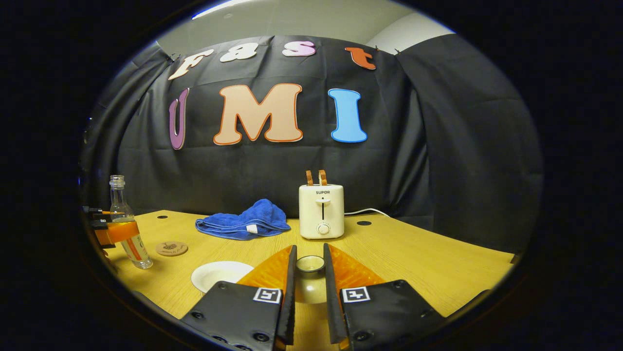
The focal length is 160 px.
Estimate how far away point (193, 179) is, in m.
0.564
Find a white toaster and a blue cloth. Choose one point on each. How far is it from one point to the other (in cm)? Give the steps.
White toaster: pixel (321, 198), depth ~ 44.1 cm
Blue cloth: pixel (224, 224), depth ~ 46.6 cm
Offset in the image plane ~ 35.8 cm
Depth offset = 46.6 - 44.1 = 2.5 cm
Distance = sqrt(offset in the image plane**2 + depth offset**2) = sqrt(35.8**2 + 2.5**2) = 35.9 cm
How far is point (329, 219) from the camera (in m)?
0.440
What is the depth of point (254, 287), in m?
0.062
